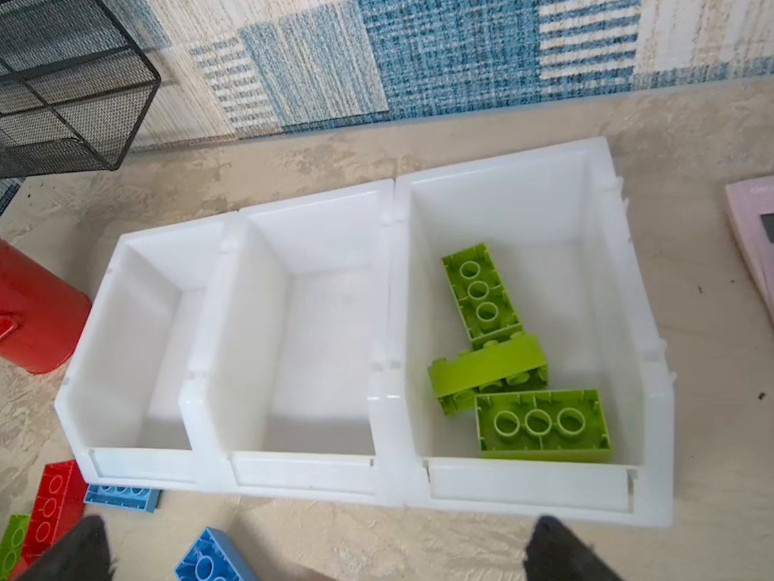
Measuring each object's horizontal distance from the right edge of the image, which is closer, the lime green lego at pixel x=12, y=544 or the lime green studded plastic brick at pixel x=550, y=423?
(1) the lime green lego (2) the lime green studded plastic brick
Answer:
2
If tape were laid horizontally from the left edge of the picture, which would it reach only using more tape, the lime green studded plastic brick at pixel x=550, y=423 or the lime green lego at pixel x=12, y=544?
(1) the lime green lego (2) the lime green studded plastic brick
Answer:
2
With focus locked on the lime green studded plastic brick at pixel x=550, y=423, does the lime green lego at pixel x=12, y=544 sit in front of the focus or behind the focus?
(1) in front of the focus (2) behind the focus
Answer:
2
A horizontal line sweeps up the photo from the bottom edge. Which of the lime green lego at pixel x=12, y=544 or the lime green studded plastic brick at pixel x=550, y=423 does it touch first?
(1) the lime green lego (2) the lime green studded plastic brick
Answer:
1
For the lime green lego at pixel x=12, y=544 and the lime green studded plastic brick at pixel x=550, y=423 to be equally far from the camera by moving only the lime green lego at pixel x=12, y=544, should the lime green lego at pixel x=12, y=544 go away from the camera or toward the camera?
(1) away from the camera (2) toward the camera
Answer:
2
